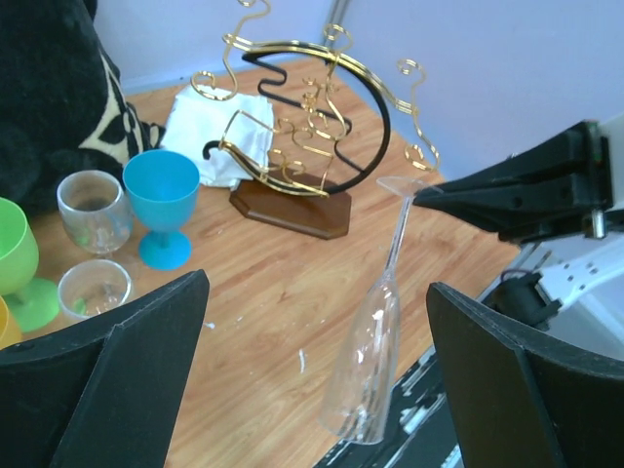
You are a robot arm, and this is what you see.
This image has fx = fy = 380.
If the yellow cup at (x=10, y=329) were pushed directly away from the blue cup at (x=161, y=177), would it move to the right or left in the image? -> left
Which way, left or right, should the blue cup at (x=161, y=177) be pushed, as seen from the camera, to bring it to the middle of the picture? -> right
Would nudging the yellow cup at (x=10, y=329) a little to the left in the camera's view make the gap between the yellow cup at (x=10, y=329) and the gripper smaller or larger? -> larger
